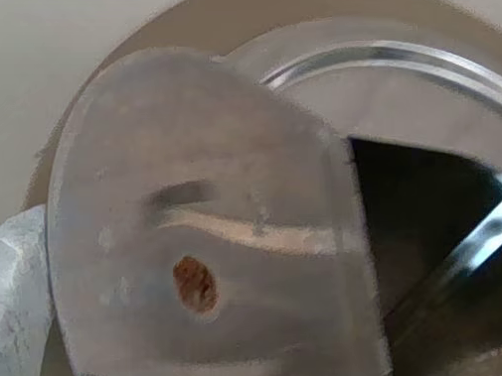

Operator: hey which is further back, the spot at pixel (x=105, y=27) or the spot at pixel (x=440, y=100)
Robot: It's the spot at pixel (x=440, y=100).
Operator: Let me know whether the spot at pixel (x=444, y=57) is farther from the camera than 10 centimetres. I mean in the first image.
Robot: yes
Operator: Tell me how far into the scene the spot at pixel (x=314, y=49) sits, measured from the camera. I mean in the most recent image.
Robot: It's about 24.9 centimetres away.
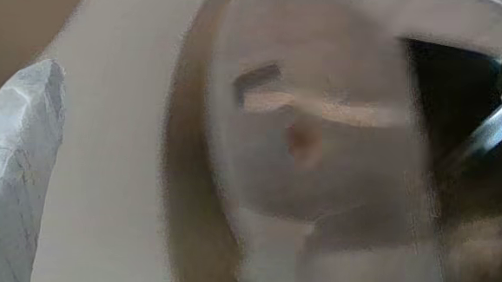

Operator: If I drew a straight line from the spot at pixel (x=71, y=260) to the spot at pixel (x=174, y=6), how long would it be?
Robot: roughly 10.8 centimetres
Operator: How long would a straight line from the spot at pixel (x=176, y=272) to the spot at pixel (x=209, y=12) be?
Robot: They're about 10.7 centimetres apart.
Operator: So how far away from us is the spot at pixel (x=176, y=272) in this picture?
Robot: 19.8 centimetres, roughly.
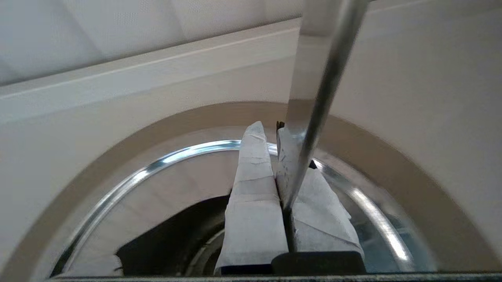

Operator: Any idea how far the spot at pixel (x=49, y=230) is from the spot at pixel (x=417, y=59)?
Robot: Straight line: 32.3 centimetres.
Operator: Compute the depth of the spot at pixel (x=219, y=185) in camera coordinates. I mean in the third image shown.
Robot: It's 18.1 centimetres away.
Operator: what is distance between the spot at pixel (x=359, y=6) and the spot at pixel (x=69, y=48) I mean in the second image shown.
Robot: Just about 13.4 centimetres.
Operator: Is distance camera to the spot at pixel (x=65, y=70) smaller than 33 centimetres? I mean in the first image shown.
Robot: yes
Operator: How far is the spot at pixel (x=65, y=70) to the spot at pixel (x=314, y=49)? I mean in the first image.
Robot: That's roughly 9.3 centimetres.
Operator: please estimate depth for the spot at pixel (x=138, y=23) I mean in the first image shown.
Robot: Roughly 22.9 centimetres.
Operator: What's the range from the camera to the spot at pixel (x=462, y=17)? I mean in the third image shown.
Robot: Maybe 23.8 centimetres.
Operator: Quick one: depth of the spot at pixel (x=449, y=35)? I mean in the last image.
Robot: Maybe 23.1 centimetres.
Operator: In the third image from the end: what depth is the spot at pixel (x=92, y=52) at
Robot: I'd say 21.7 centimetres.
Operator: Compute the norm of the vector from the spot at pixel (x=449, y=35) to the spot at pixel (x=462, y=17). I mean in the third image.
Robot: The distance is about 2.8 centimetres.
